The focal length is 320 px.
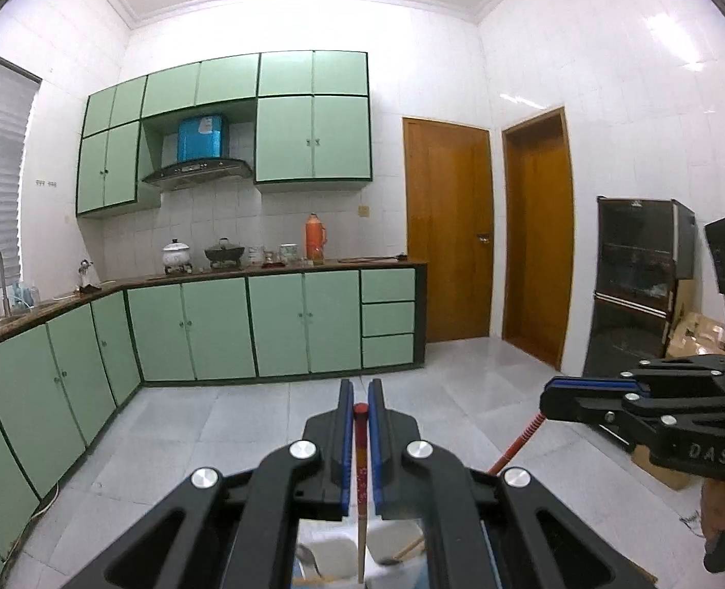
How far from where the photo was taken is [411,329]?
221.2cm

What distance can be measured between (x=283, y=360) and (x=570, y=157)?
2.531 meters

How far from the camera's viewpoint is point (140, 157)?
1.761 meters

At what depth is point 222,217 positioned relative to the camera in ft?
7.686

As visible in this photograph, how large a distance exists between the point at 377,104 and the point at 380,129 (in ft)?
0.817

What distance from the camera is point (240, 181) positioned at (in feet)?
7.631

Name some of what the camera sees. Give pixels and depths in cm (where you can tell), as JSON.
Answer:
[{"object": "spoon", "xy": [306, 554], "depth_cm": 27.2}, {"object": "dark cabinet", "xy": [635, 289]}, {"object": "red-topped chopstick", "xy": [361, 463]}]

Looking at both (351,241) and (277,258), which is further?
(351,241)

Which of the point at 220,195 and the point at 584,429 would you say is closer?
the point at 584,429

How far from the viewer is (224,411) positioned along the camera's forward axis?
5.517 feet

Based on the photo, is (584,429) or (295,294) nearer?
(584,429)

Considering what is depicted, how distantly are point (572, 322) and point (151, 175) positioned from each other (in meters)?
3.200

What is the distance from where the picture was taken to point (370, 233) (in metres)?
2.609

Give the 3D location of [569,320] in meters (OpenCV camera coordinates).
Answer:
(1.539, 0.170, 1.975)

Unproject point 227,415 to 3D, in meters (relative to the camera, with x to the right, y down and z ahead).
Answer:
(-0.802, 0.707, 1.643)

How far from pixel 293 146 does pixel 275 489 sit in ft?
7.174

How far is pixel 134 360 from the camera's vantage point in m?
1.824

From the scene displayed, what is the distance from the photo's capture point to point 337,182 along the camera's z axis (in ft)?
6.961
